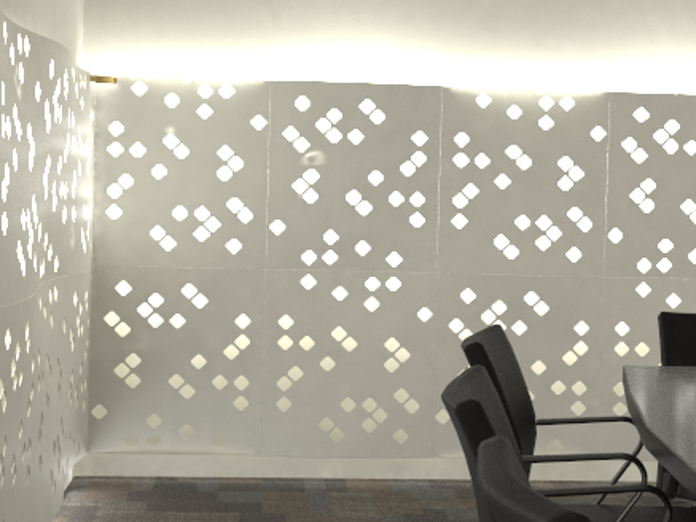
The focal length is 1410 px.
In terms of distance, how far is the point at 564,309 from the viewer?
195 inches

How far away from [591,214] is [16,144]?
7.61ft

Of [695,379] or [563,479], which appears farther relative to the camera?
[563,479]

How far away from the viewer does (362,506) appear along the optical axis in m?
4.65

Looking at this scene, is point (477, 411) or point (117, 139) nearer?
point (477, 411)

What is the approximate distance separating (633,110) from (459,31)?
2.23 ft

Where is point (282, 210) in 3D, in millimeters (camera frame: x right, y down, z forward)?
(-225, -174, 4890)

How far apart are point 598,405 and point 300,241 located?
1205 millimetres

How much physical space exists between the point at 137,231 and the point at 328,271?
671 millimetres

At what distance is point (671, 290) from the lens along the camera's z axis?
5009 mm

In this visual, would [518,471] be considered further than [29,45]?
No

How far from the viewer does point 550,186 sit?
4.94m

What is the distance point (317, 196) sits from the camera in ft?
16.5

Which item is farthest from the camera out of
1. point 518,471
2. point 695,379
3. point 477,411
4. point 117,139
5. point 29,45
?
point 117,139

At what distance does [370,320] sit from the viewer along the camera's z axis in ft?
16.2

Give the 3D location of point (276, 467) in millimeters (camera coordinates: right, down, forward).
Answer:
(-256, 739, 5073)

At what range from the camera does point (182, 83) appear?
16.0 ft

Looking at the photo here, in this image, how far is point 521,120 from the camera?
4.94 metres

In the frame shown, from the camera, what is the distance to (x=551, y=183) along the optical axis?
16.2 ft

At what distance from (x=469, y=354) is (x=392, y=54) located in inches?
100

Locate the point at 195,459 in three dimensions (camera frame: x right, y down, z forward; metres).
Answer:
(-0.54, 0.71, 5.05)

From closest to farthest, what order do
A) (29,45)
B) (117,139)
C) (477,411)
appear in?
(477,411), (29,45), (117,139)

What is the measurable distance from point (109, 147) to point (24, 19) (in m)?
1.27
